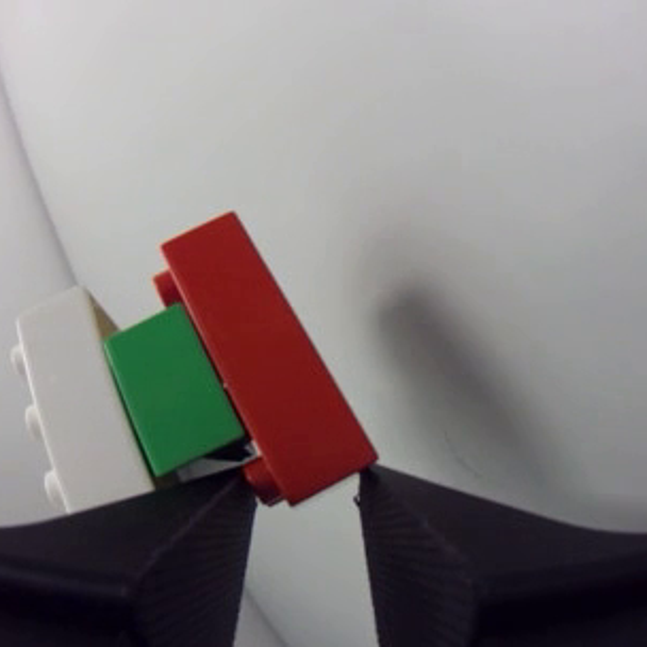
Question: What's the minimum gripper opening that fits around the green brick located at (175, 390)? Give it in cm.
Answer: 2.1

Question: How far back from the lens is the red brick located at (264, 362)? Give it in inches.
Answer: 3.9

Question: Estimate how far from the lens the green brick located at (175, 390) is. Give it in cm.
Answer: 9.7

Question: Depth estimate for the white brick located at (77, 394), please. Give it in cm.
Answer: 9.6

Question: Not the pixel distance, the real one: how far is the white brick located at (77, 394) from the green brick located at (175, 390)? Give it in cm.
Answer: 2.2

